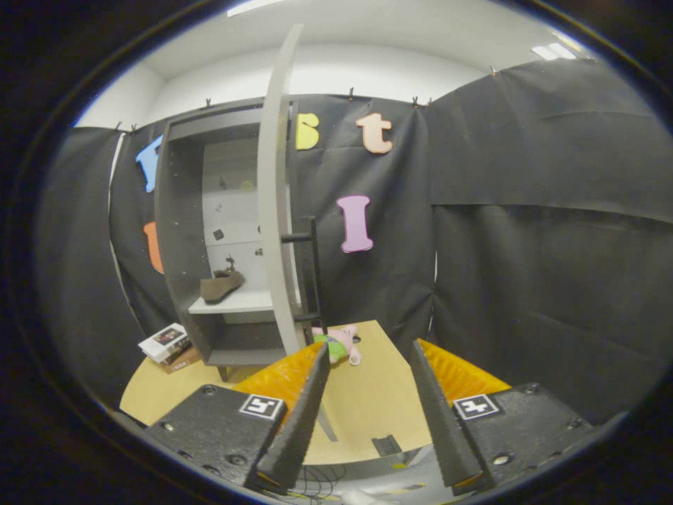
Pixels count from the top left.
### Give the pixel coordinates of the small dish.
I can't spot any small dish.

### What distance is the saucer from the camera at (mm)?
I'd need a view that shows the saucer, and this one doesn't.

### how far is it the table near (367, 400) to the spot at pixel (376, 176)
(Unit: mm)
Best guess: 1154 millimeters.

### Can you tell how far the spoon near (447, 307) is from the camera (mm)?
I don't see a spoon.

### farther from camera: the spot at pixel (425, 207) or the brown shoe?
Looks like the spot at pixel (425, 207).

